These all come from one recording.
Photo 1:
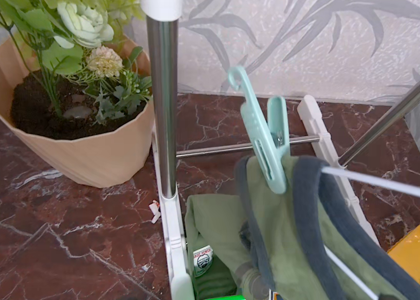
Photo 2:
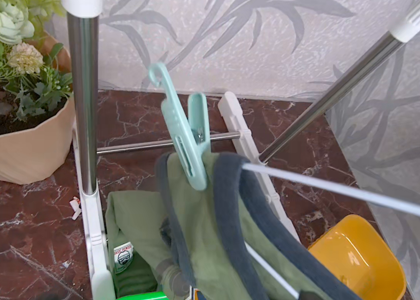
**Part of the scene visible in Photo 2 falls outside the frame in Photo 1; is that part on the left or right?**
Right

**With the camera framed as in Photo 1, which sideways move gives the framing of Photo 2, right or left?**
Right

